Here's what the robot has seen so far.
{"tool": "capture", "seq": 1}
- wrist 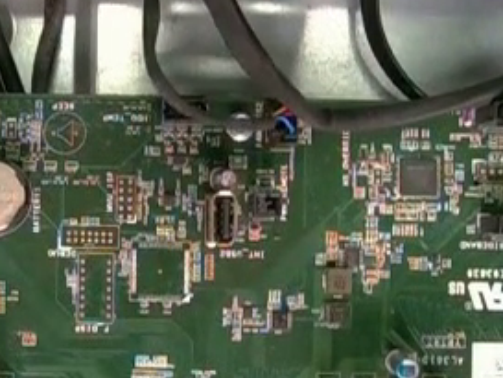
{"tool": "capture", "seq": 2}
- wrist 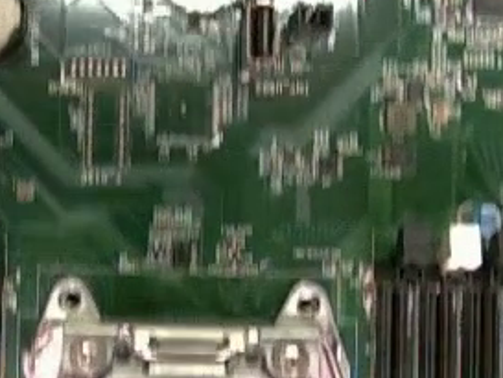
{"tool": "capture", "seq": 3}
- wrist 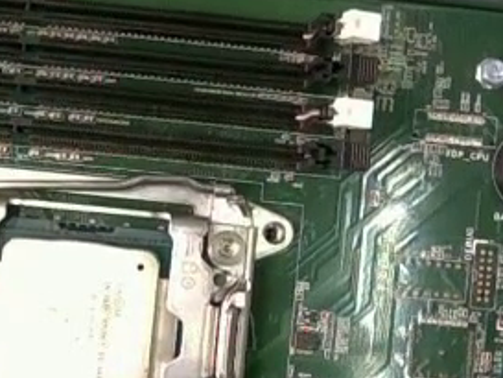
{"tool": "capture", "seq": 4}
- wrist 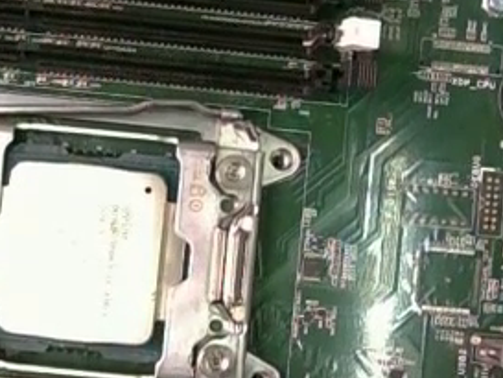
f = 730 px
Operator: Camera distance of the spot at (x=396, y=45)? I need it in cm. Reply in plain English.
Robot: It's roughly 19.7 cm from the lens.
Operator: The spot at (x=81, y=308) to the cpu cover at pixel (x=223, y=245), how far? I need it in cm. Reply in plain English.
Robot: My estimate is 3.7 cm.
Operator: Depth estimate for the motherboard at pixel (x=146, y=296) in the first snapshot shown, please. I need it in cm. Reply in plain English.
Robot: 20.6 cm.
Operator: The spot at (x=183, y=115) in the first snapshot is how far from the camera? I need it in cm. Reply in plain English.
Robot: That's 21.0 cm.
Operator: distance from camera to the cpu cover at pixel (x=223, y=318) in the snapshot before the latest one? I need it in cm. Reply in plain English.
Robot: Looks like 17.8 cm.
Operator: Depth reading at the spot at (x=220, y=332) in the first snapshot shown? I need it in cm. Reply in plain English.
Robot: Maybe 20.9 cm.
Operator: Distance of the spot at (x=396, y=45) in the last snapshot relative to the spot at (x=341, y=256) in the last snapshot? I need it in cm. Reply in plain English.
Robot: ~5.6 cm
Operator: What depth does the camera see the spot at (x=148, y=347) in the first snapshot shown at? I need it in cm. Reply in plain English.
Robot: I'd say 20.6 cm.
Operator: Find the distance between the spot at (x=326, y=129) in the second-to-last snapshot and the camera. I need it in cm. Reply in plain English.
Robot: Estimated at 18.2 cm.
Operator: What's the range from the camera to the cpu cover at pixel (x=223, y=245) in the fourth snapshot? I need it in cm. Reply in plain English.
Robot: It's 17.8 cm away.
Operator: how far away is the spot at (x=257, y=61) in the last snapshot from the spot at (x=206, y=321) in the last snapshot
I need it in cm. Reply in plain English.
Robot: About 6.6 cm.
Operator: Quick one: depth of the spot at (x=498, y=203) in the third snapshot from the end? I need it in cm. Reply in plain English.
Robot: Its depth is about 18.5 cm.
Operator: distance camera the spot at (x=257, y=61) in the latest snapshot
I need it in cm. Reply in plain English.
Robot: Approximately 18.8 cm.
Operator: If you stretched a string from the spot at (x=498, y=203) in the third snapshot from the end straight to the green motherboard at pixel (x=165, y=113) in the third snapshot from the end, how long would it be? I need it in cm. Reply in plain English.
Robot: About 8.2 cm apart.
